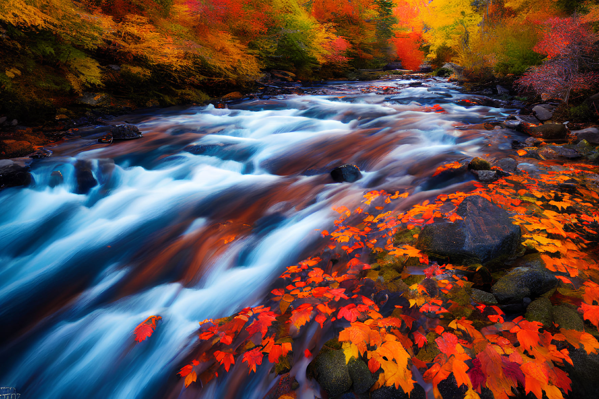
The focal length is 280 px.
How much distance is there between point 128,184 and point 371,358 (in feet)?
19.9

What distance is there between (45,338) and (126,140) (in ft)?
18.8

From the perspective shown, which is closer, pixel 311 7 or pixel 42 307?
pixel 42 307

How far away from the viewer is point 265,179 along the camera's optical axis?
6211 mm

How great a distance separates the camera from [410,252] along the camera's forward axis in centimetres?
332

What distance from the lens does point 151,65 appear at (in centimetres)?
995

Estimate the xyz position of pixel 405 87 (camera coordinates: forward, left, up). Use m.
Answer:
(15.87, -6.08, 6.45)

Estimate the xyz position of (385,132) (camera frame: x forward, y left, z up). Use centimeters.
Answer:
(808, -253, 196)

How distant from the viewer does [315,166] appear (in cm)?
656

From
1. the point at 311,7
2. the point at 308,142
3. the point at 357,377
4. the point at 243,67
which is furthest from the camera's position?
the point at 311,7

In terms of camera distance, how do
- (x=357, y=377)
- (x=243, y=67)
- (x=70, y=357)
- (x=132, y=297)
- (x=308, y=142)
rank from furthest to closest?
1. (x=243, y=67)
2. (x=308, y=142)
3. (x=132, y=297)
4. (x=70, y=357)
5. (x=357, y=377)

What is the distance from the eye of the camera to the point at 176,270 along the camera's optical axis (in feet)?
12.8

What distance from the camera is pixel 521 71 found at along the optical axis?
11.1 m

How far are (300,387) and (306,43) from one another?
1860cm

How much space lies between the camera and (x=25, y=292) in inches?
145

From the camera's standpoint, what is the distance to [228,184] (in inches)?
240

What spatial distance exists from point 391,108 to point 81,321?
1094cm

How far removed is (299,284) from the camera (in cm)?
341

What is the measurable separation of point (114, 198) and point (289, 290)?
441 centimetres

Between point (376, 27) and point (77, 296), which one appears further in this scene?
point (376, 27)

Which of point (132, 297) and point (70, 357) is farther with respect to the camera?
point (132, 297)

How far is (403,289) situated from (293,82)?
16029 millimetres

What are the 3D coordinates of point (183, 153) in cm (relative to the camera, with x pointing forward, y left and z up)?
(723, 303, 120)
